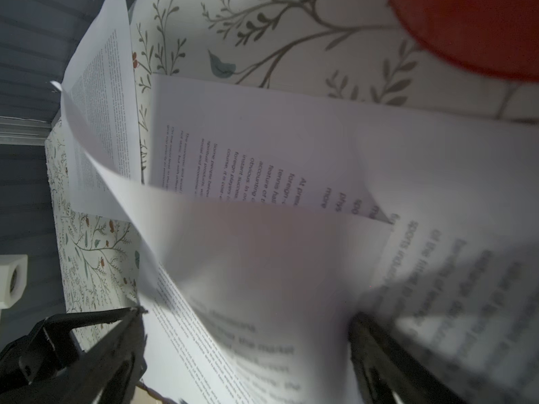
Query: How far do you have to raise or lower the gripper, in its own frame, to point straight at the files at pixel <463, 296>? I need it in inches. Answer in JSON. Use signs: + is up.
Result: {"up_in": 1.1}
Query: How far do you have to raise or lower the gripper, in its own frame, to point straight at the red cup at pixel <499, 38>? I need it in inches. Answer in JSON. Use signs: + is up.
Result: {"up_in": 3.7}
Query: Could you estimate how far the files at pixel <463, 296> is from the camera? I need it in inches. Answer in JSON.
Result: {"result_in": 2.8}
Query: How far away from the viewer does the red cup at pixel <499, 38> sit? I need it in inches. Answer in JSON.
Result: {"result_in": 2.4}
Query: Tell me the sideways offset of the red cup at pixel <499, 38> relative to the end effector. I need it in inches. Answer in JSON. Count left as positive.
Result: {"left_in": -2.7}
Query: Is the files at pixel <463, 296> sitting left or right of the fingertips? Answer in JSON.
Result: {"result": "right"}
